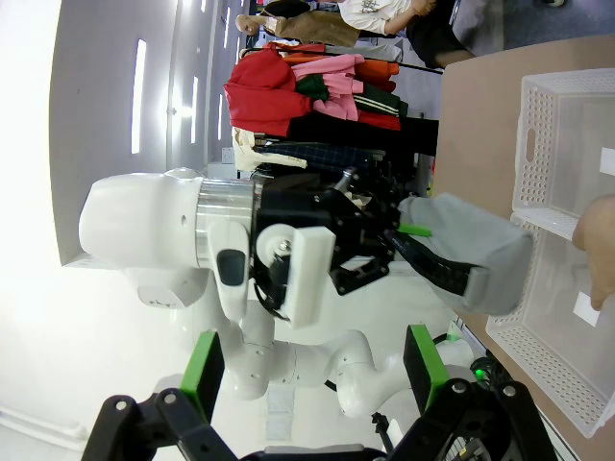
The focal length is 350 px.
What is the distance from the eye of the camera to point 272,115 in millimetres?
1623

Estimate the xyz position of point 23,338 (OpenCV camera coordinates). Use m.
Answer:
(-1.988, 0.708, 1.771)

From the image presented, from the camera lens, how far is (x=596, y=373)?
1.117 ft

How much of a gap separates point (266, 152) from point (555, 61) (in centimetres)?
149.6

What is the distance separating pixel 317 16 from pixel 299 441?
3207 mm

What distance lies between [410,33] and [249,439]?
9.010 ft

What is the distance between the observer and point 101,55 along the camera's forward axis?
1.864 meters

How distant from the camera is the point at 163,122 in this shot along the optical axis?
3.279 metres

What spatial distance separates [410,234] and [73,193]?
7.035 feet

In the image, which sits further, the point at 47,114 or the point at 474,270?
the point at 47,114

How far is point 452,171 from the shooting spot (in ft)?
2.620

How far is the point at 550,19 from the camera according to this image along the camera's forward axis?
1.139 m

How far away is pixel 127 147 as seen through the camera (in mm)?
2507

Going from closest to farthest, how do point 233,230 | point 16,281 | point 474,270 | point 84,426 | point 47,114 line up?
point 474,270 → point 233,230 → point 47,114 → point 16,281 → point 84,426

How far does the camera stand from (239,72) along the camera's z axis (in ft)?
5.270

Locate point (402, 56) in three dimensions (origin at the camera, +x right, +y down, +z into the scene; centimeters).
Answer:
(88.1, -170.4, 290.8)

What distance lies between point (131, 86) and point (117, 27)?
1.777 ft

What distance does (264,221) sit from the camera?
28.4 cm

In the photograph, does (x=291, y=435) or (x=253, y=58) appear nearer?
(x=253, y=58)

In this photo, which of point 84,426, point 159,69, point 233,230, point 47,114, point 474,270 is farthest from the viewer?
point 159,69

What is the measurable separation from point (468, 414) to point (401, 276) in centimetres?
193.6

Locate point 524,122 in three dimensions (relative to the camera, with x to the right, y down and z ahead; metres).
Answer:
(0.325, -0.173, 0.436)

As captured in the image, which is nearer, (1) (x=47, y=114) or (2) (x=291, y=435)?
(1) (x=47, y=114)
